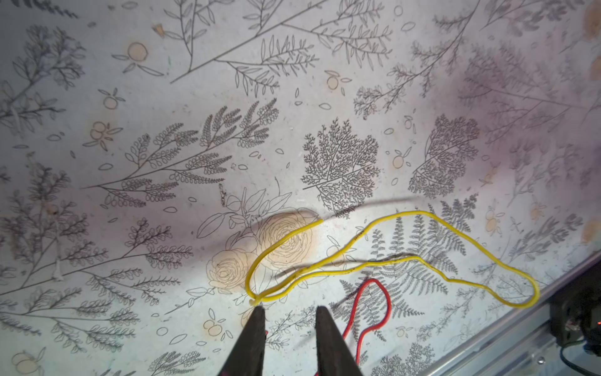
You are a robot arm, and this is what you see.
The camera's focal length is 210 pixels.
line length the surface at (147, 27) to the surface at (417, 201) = 20.1 cm
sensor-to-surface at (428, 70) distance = 15.0 cm
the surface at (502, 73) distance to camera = 16.7 cm
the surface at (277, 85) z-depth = 12.6 cm
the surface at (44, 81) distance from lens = 9.9 cm
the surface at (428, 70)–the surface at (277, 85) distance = 11.1 cm
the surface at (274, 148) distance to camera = 13.2 cm
